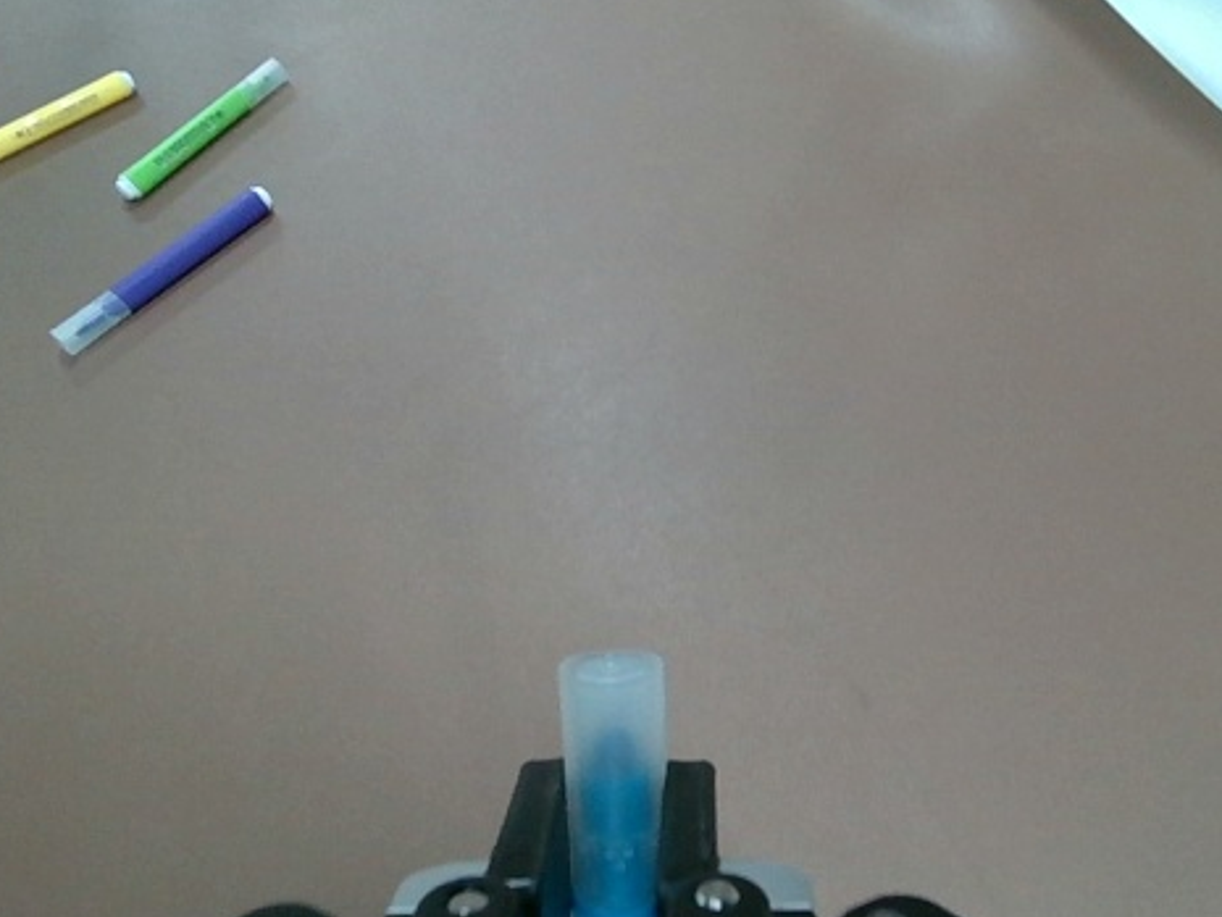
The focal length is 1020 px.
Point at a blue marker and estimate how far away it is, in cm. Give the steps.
Location: (253, 206)
Edges: (62, 344), (268, 194)
Size in the image = sqrt((268 - 62)**2 + (344 - 194)**2) = 255 px
Real size ~ 12.9 cm
Depth = focal length * real size / size in the image = 1020 * 12.9 / 255 = 51.6 cm
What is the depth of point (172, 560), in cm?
41.7
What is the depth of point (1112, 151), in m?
0.51
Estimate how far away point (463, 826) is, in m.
0.34
